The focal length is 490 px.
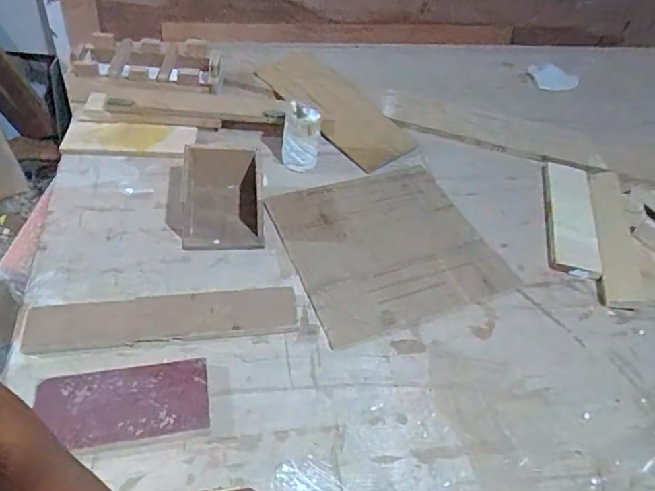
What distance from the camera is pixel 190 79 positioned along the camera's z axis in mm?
891

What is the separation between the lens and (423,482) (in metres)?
0.556

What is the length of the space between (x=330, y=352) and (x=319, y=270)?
5.17 inches

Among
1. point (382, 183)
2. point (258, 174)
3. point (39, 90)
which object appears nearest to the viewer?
point (258, 174)

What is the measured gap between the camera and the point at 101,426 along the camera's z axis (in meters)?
0.536

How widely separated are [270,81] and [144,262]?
0.501 metres

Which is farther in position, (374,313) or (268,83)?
(268,83)

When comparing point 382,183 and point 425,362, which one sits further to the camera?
point 382,183

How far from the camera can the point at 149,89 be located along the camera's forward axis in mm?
886

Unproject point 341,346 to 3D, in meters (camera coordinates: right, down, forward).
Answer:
(0.019, 0.136, 0.662)

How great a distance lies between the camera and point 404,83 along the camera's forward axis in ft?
3.946

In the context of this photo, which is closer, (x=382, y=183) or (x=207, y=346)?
(x=207, y=346)

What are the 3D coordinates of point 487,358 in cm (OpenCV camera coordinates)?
(21.4, 15.2, 67.1)

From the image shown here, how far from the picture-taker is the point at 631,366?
2.259ft

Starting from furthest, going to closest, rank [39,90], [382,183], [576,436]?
[39,90], [382,183], [576,436]

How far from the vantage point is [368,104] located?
39.83 inches

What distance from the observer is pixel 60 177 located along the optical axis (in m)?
0.803

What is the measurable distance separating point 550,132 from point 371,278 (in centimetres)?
58.3

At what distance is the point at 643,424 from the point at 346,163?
1.944 ft

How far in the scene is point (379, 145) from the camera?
94.2 cm

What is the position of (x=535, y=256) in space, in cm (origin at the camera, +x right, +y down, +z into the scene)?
(32.7, 1.8, 79.2)

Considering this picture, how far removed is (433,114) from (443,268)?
0.405m

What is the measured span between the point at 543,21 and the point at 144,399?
161.4 cm
